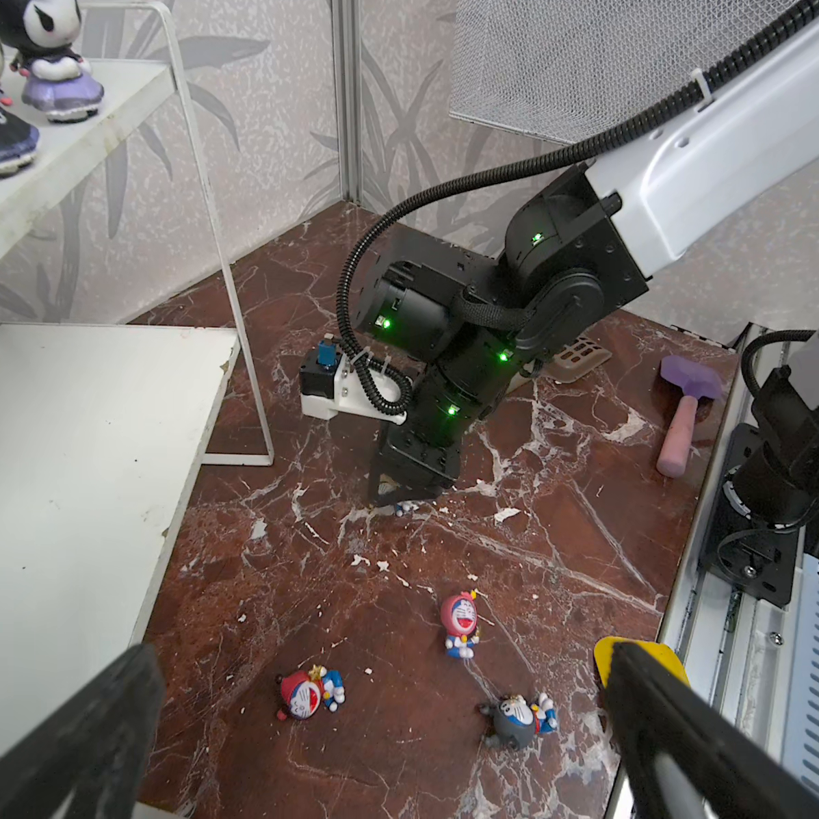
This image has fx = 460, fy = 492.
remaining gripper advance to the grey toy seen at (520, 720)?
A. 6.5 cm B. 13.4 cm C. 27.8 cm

B

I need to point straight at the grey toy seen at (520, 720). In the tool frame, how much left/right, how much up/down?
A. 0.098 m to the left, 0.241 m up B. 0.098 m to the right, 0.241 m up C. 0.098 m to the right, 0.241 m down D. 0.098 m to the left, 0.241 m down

C

